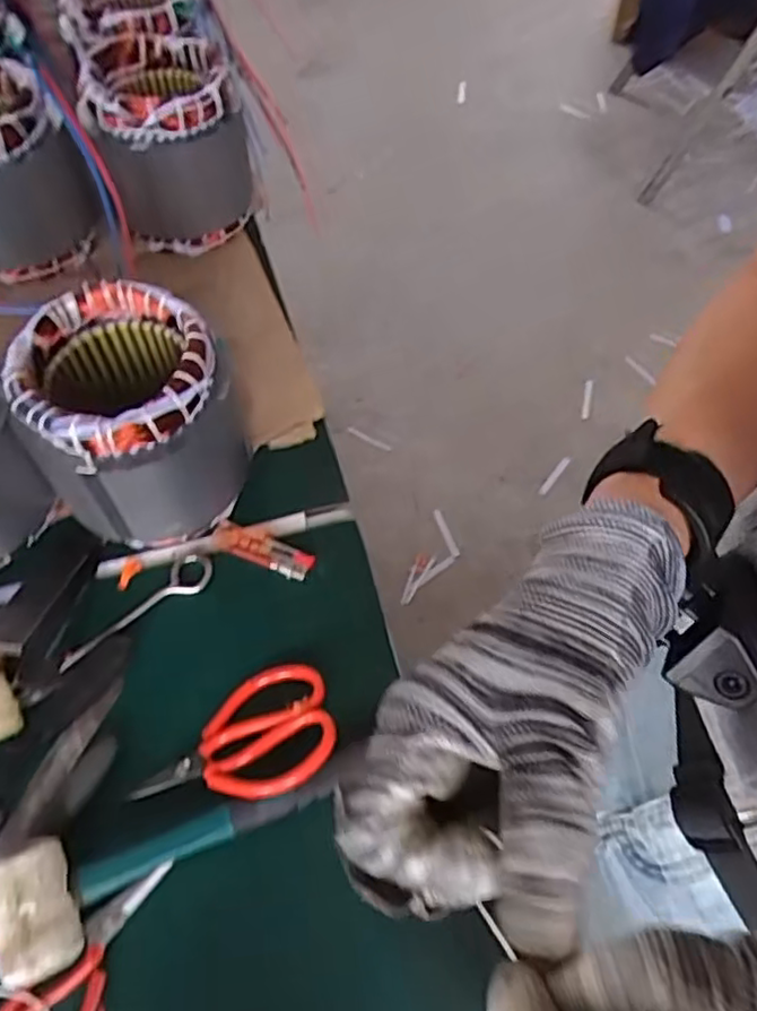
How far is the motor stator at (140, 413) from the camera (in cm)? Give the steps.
Edge pixels: (133, 281), (133, 548)
Physical size ≈ 20.7 cm
Size in pixels = 548 − 281 = 267 px
Focal length ≈ 730 px
Depth = focal length × physical size ÷ size in pixels = 730 × 20.7 ÷ 267 = 56.6 cm
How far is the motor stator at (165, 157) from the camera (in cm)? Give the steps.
Edge pixels: (120, 34), (214, 248)
Physical size ≈ 24.0 cm
Size in pixels = √((214 − 120)² + (248 − 34)²) = 234 px
Depth = focal length × physical size ÷ size in pixels = 730 × 24.0 ÷ 234 = 74.9 cm
